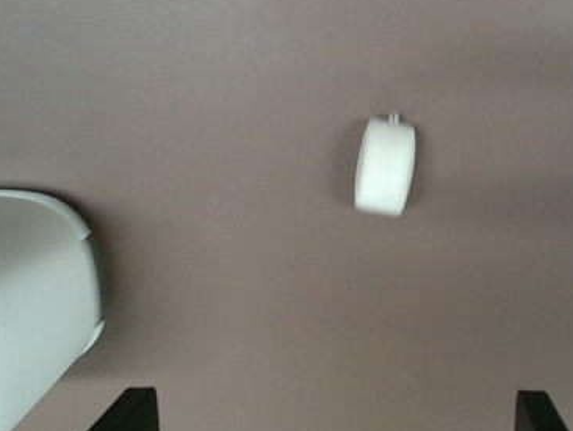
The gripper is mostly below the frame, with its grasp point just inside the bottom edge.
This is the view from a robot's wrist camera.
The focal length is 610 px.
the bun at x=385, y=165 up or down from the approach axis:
up
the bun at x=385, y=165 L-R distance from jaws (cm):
1.8 right
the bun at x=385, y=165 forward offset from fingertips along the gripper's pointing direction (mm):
250
